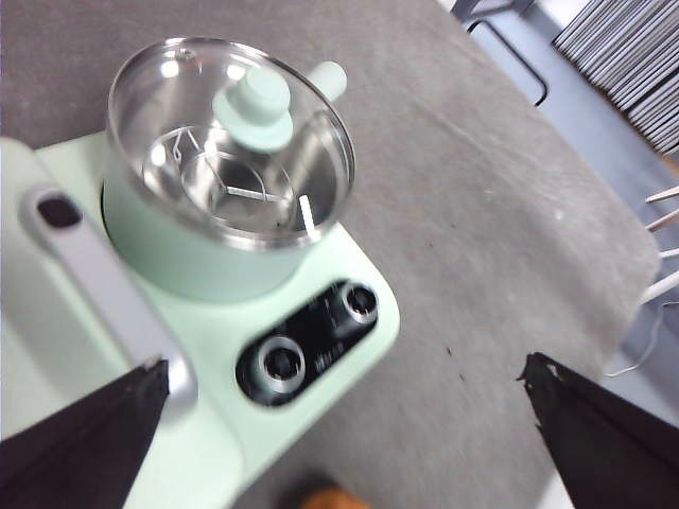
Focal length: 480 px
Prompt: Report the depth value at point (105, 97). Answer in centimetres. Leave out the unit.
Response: 44.4

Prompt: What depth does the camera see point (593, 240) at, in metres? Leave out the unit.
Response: 0.705

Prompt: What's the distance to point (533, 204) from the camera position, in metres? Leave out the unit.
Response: 0.679

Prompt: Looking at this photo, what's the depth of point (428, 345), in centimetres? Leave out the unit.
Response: 47.8

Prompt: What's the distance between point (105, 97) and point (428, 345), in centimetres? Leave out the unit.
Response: 38.3

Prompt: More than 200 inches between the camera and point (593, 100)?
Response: No.

